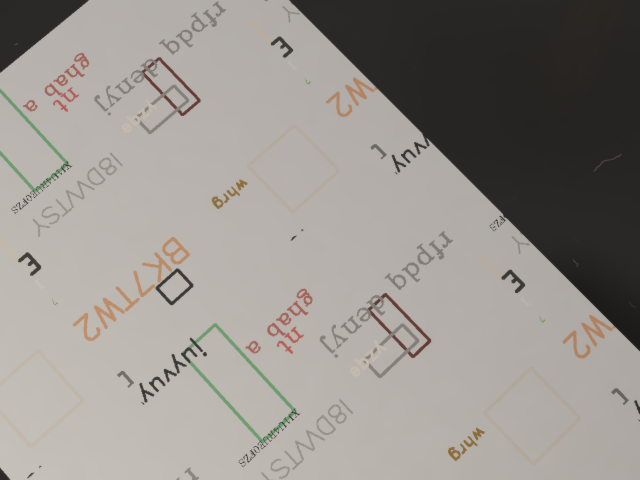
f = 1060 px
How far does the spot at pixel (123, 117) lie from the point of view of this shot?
17.1 inches
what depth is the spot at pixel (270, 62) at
17.4 inches
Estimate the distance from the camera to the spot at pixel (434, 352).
16.3 inches
